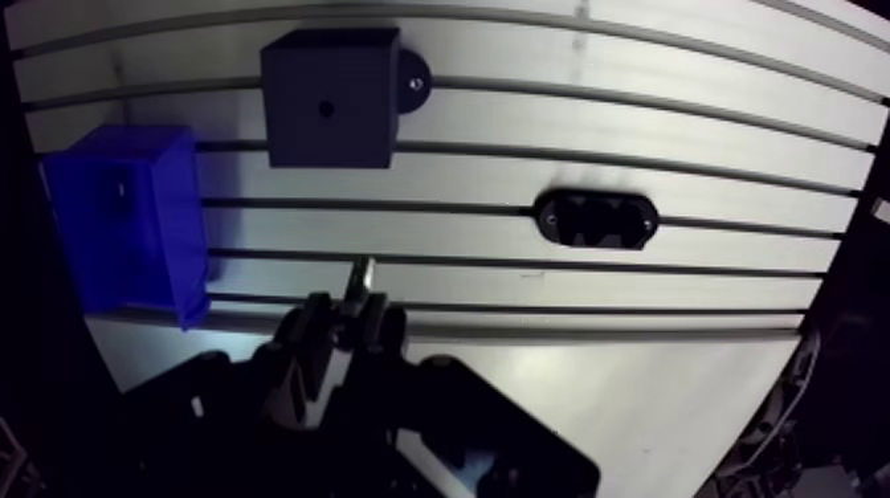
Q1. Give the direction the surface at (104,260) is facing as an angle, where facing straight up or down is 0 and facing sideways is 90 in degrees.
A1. 86°

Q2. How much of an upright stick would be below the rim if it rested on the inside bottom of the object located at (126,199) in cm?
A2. 7.4 cm

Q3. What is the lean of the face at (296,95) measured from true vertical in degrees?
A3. 89°

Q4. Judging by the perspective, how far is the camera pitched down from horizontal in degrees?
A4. 58°

